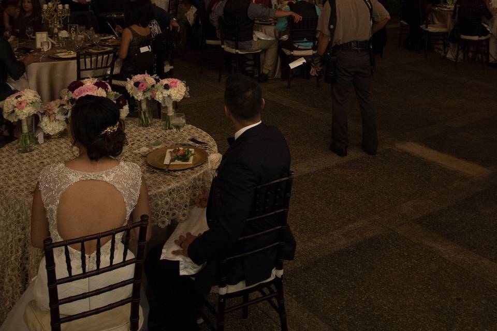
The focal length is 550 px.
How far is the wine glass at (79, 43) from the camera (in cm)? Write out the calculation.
Endpoints: (80, 34), (78, 49)
Real span ≈ 15.7 cm
Apparent span = √((80 − 78)² + (49 − 34)²) = 15 px
Distance = focal length × real span / apparent span = 550 × 15.7 / 15 = 575.7 cm
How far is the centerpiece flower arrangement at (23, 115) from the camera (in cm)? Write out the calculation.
Endpoints: (24, 89), (23, 152)
Real span ≈ 34.5 cm
Apparent span = √((24 − 23)² + (152 − 89)²) = 63 px
Distance = focal length × real span / apparent span = 550 × 34.5 / 63 = 301.2 cm
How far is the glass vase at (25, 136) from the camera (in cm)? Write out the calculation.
Endpoints: (25, 117), (25, 153)
Real span ≈ 19.3 cm
Apparent span = 153 − 117 = 36 px
Distance = focal length × real span / apparent span = 550 × 19.3 / 36 = 294.9 cm
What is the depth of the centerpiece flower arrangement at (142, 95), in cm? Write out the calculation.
Endpoints: (132, 76), (151, 123)
Real span ≈ 31.5 cm
Apparent span = √((151 − 132)² + (123 − 76)²) = 51 px
Distance = focal length × real span / apparent span = 550 × 31.5 / 51 = 339.7 cm
